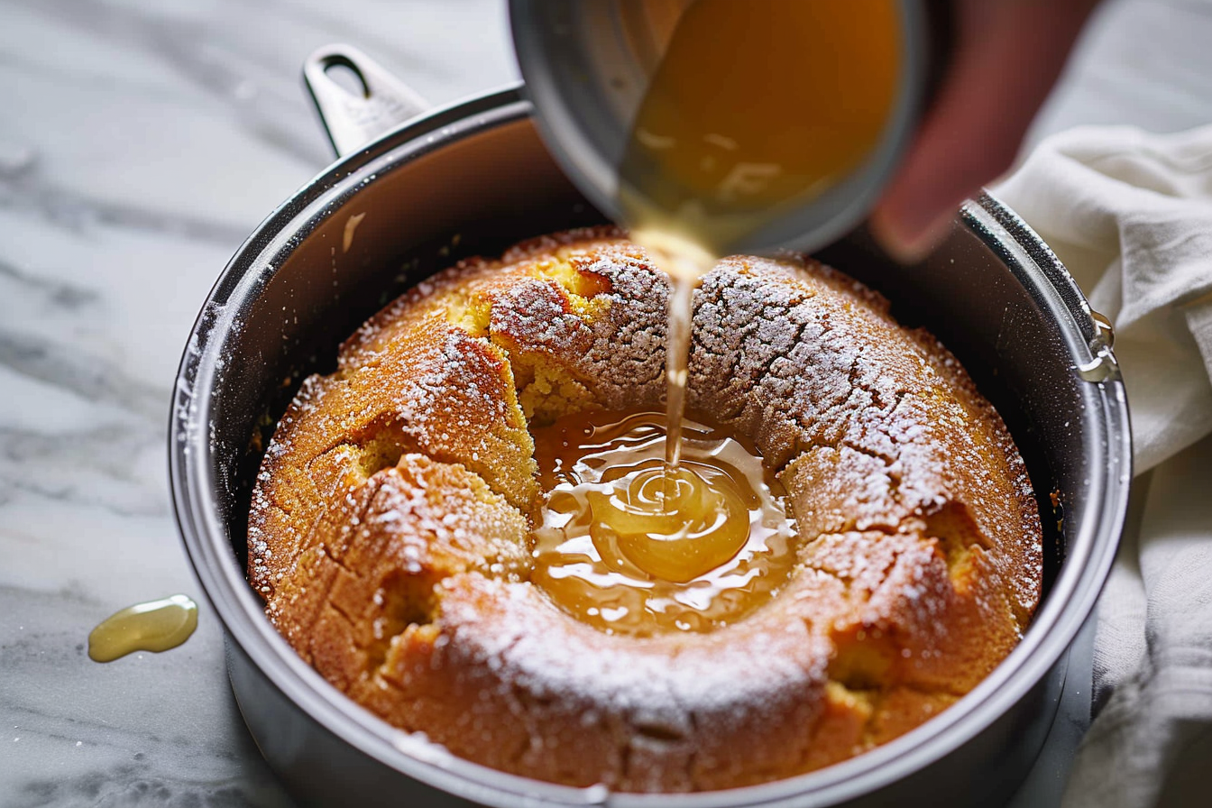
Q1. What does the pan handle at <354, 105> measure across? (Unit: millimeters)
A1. 28 mm

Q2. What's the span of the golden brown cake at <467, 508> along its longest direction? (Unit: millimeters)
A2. 199 mm

